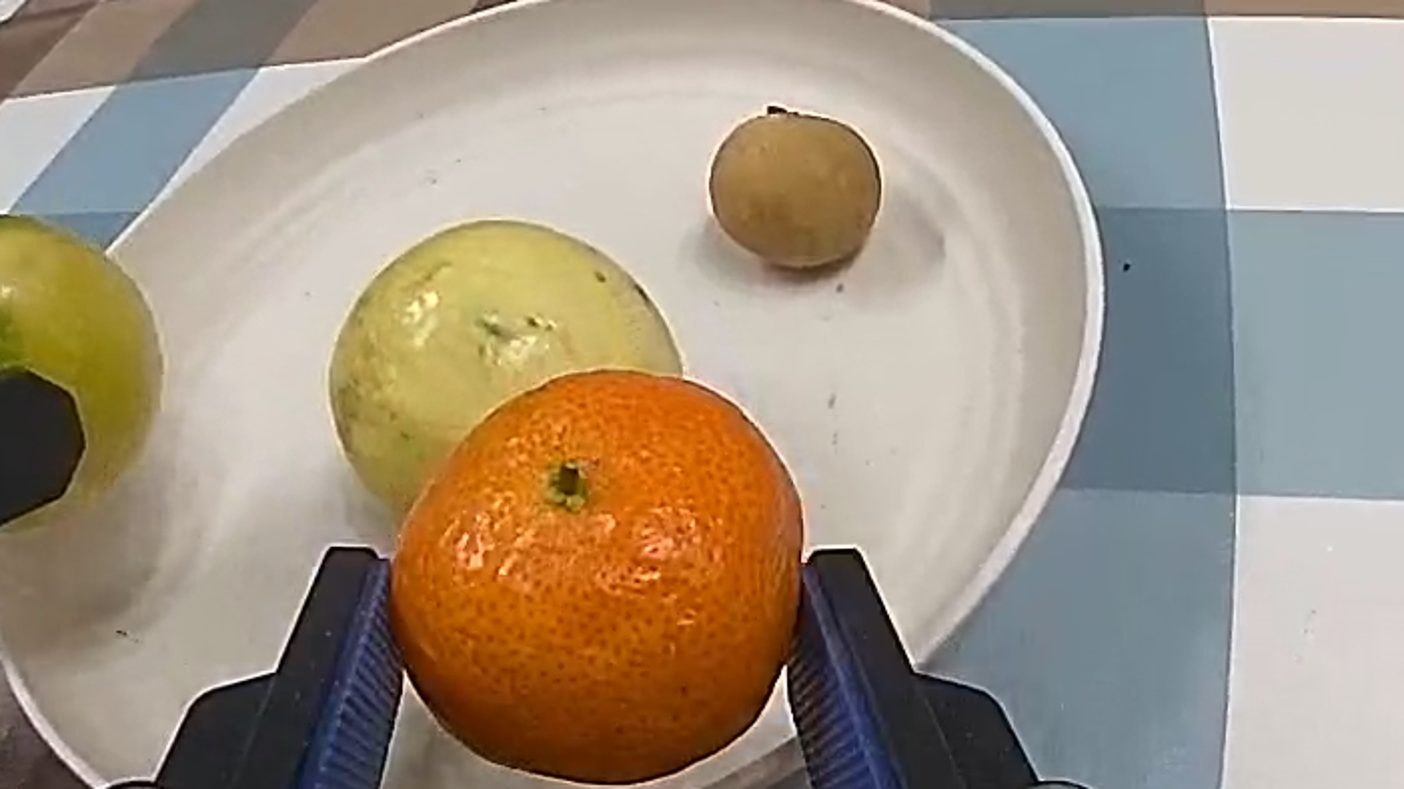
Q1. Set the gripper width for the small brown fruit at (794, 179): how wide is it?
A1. 0.030 meters

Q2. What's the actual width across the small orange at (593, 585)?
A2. 0.037 meters

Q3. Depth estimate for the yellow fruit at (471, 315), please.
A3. 0.163 meters

